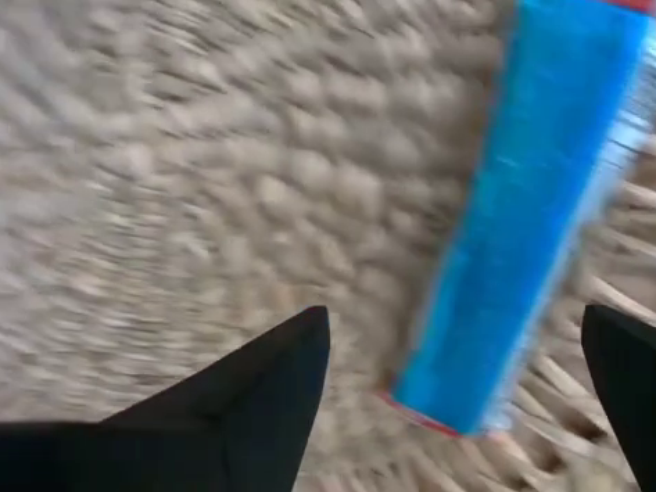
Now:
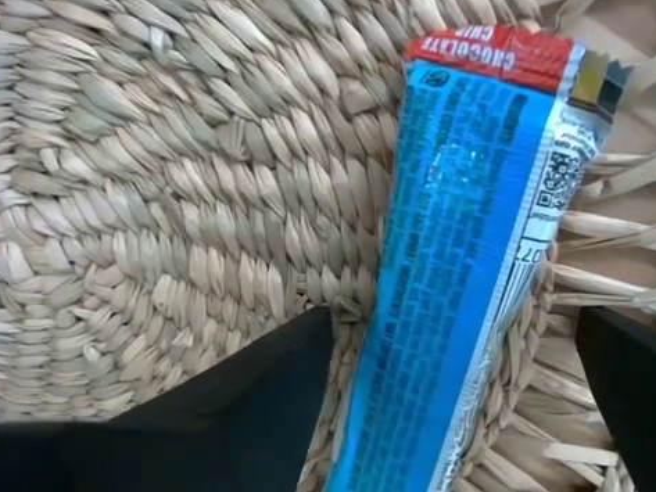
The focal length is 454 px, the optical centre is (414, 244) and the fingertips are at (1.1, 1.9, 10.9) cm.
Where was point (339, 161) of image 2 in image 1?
[444, 75]
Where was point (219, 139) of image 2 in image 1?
[339, 51]
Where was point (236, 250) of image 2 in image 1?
[339, 155]
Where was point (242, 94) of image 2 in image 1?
[363, 6]
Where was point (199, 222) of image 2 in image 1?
[310, 128]
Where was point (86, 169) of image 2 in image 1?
[215, 76]
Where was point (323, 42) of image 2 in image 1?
out of view
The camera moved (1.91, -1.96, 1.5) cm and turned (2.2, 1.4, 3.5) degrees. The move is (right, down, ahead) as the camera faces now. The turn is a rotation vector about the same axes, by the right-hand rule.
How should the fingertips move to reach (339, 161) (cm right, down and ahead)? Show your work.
Same point in image 1: (444, 75)
Lens distortion: small
With the camera's turn undone = (444, 75) rotated by (-2.2, -1.4, -3.5) degrees = (423, 94)
Parallax in x = 423 − 339 = 84 px
Pixels from centre = 423 − 414 = 9 px
Depth = (focal length × move right − pixels from centre × move ahead) / parallax = (454 × 1.91 − 9 × 1.5) / 84 = (867.14 − 13.5) / 84 = 853.64 / 84 = 10.2 cm
Right of the camera = (x − centre x) × depth / focal length = (339 − 414) × 10.2 / 454 = -1.7 cm
Down from the camera = (y − centre y) × depth / focal length = (161 − 244) × 10.2 / 454 = -1.9 cm
From the fingertips = (right, down, depth) − fingertips = (-1.7, -1.9, 10.2) − (1.1, 1.9, 10.9) = (-2.8, -3.8, -0.7) cm
Would the fingertips close on that exact spot? no
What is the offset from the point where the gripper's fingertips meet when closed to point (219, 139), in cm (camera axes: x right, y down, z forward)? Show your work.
Same point in image 1: (339, 51)
Lens distortion: small
With the camera's turn undone = (339, 51) rotated by (-2.2, -1.4, -3.5) degrees = (318, 76)
Parallax in x = 318 − 219 = 99 px
Pixels from centre = 318 − 414 = -96 px
Depth = (focal length × move right − pixels from centre × move ahead) / parallax = (454 × 1.91 − (-96) × 1.5) / 99 = (867.14 − (-144)) / 99 = 1011.14 / 99 = 10.2 cm
Right of the camera = (x − centre x) × depth / focal length = (219 − 414) × 10.2 / 454 = -4.4 cm
Down from the camera = (y − centre y) × depth / focal length = (139 − 244) × 10.2 / 454 = -2.4 cm
From the fingertips = (right, down, depth) − fingertips = (-4.4, -2.4, 10.2) − (1.1, 1.9, 10.9) = (-5.5, -4.3, -0.7) cm
Would the fingertips close on that exact spot? no
